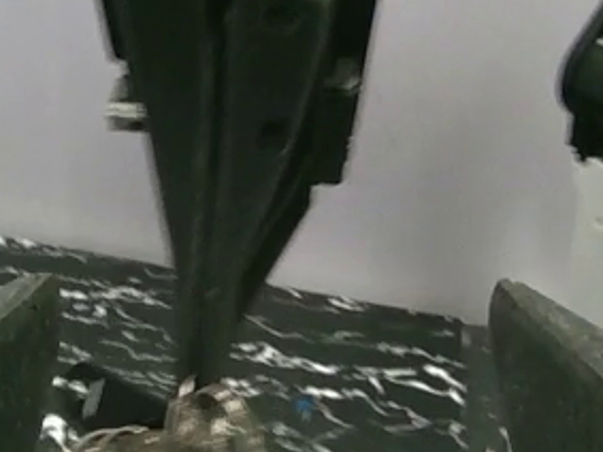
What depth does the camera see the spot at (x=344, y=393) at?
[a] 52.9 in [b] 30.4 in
b
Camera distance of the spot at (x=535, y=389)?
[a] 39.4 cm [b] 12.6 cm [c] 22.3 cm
b
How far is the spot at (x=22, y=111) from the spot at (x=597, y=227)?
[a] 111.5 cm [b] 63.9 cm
b
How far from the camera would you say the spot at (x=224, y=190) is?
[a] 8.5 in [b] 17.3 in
a
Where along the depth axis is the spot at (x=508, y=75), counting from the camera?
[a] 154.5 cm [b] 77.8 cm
b
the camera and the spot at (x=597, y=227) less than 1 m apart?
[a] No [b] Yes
b
